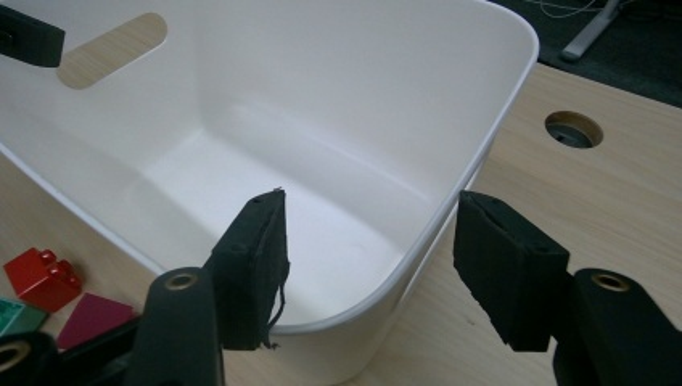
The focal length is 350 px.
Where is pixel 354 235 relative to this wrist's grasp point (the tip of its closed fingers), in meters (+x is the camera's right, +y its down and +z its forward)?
(0.002, 0.026, 0.146)

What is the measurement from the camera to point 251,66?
1.006 feet

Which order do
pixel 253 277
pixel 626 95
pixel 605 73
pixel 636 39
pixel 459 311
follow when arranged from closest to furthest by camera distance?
pixel 253 277
pixel 459 311
pixel 626 95
pixel 605 73
pixel 636 39

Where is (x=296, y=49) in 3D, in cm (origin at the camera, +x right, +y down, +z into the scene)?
(-3.4, -11.2, 27.4)

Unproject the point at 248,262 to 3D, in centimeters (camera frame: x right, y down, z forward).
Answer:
(-1.7, 1.4, 6.7)

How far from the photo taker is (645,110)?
33.2cm

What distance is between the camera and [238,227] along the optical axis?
7.6cm

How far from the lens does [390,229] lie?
260 millimetres

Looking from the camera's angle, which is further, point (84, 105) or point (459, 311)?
point (84, 105)

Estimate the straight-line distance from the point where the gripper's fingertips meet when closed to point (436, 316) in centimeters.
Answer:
14.5

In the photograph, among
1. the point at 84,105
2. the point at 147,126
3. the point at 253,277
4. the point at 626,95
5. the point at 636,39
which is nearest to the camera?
the point at 253,277

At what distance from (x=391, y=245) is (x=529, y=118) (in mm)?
197

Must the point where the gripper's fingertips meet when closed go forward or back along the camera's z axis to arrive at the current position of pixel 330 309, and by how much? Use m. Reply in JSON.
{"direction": "forward", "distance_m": 0.116}

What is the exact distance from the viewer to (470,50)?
0.21 m

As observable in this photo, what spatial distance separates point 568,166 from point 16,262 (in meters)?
0.42

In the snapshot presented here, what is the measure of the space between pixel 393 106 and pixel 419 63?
38 millimetres

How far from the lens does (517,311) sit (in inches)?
2.78

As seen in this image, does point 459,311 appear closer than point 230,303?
No

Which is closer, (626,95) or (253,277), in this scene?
(253,277)

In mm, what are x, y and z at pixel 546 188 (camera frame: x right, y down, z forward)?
(167, -3, 282)

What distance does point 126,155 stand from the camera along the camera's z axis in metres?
0.28

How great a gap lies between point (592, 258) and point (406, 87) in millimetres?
179

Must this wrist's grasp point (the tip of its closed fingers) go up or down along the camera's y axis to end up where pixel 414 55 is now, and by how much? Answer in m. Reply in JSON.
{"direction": "up", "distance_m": 0.096}

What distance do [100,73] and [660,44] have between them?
199.4 centimetres

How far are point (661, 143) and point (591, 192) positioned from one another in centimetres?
9.7

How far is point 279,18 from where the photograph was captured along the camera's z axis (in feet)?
0.87

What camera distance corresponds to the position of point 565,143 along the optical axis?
1.064 feet
